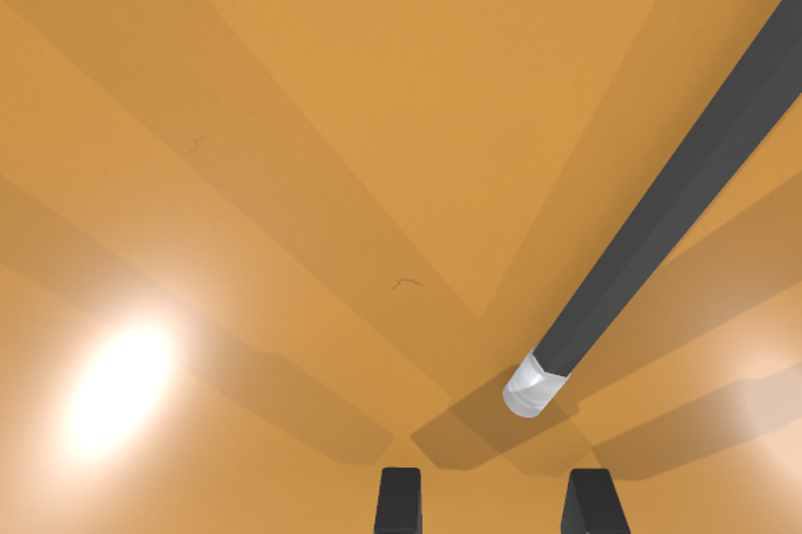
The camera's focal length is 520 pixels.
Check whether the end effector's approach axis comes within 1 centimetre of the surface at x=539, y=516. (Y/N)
N.
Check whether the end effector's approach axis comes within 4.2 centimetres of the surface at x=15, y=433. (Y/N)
N.
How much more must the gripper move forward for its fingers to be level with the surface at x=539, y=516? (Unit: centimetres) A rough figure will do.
About 1 centimetre, forward only.
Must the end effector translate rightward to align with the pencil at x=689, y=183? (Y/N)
Y.
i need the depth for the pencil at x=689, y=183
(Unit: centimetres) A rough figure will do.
That's 5 centimetres.
